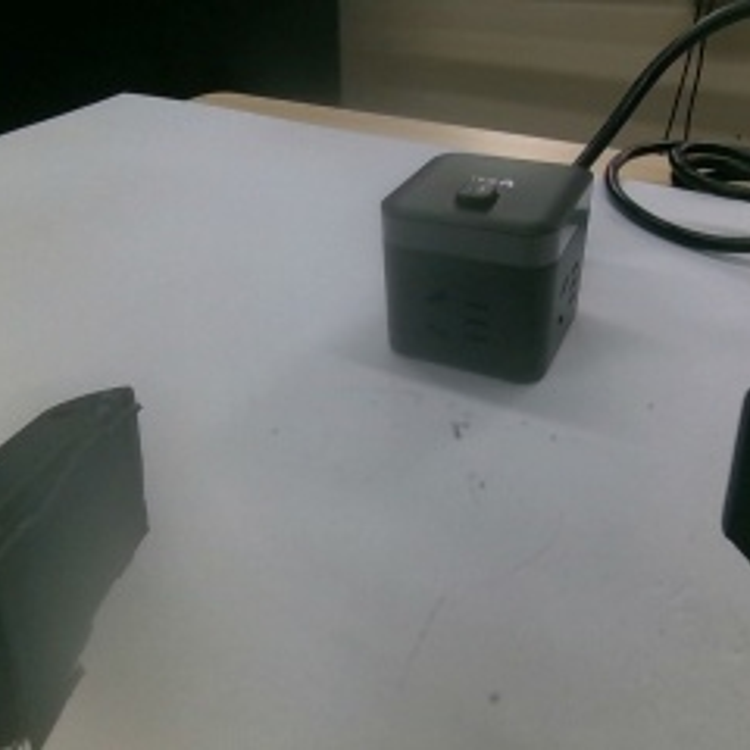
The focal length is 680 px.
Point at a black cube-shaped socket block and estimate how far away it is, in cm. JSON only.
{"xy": [485, 220], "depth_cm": 20.5}
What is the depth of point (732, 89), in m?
1.268
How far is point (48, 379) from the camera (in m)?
0.252
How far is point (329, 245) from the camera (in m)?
0.325
